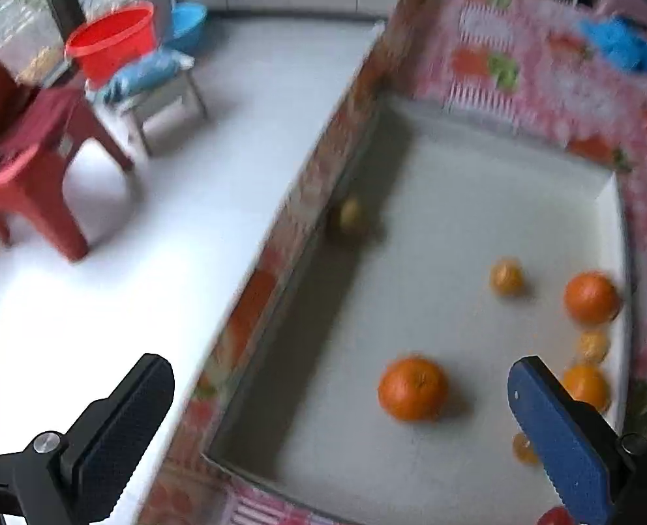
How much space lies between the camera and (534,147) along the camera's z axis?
28.6cm

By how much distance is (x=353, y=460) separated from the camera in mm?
203

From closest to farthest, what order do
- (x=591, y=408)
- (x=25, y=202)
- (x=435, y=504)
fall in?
(x=591, y=408) → (x=435, y=504) → (x=25, y=202)

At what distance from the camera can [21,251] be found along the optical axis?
986 millimetres

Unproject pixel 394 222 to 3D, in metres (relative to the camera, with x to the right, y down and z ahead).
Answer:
(0.050, -0.028, 0.282)

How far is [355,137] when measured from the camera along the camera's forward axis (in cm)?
28.3

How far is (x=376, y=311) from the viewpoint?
0.814 ft

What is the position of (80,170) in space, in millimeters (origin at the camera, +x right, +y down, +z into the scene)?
(-809, -294, 1136)

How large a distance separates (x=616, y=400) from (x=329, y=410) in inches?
6.73

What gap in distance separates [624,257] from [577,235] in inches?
2.04

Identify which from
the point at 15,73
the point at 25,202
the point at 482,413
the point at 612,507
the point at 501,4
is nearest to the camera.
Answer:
the point at 612,507

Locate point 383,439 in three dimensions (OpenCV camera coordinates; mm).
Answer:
(32, 99, 208)

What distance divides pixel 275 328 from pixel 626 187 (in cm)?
33.8

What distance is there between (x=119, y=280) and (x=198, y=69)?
908 mm

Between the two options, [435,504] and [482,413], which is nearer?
[435,504]

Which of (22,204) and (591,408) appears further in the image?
(22,204)

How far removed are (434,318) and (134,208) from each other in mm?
1018

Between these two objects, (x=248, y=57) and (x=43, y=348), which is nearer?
(x=43, y=348)

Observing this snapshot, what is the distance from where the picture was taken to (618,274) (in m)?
0.22

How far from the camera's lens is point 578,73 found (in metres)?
0.40

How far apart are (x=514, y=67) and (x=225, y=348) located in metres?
0.43

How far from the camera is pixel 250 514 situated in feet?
0.63

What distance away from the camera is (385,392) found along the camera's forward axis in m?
0.20
